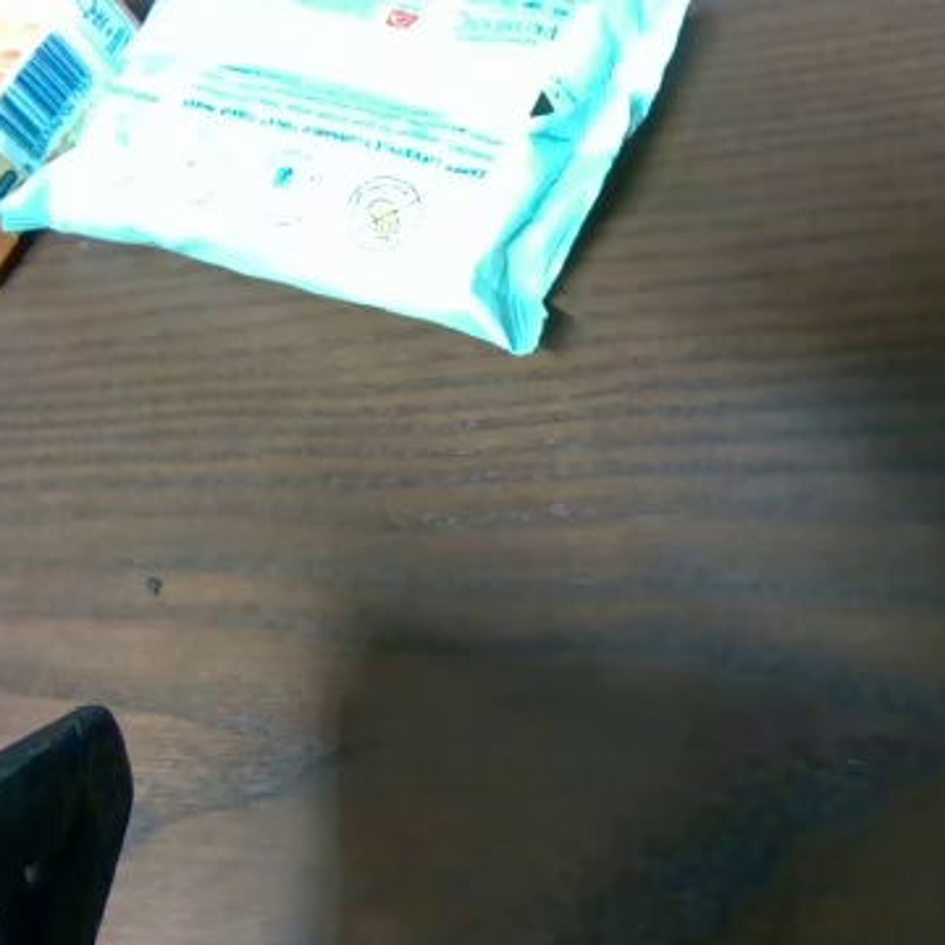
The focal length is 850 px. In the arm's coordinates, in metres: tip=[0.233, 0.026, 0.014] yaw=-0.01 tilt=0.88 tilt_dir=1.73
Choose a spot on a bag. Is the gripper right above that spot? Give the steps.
Bag: pixel (347, 145)
Spot straight below the gripper: (582, 797)
Offset right in the picture: about -0.034 m
Offset up in the picture: about 0.100 m
Picture right, in the arm's axes = (cos(yaw), sin(yaw)) = (cos(-0.01), sin(-0.01)) = (1.000, -0.010)
Picture up, in the arm's axes = (-sin(yaw), cos(yaw)) = (0.010, 1.000)
Move = offset right * picture right + offset up * picture up = -0.034 * (1.000, -0.010) + 0.100 * (0.010, 1.000) = (-0.033, 0.100) m
New position = tip + move = (0.233, 0.026) + (-0.033, 0.100) = (0.200, 0.126) m
Length of the move = sqrt((-0.033)^2 + 0.100^2) = 0.105 m
Lined up (within 0.02 m)? 0.105 >= 0.02, so no
